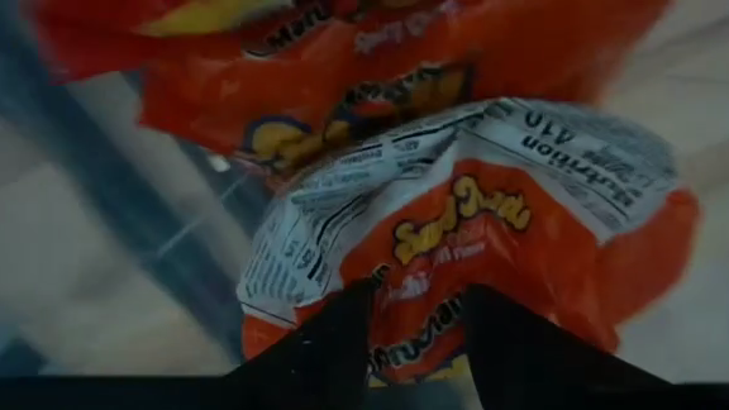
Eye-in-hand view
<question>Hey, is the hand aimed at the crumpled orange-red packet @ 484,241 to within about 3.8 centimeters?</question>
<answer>Yes.</answer>
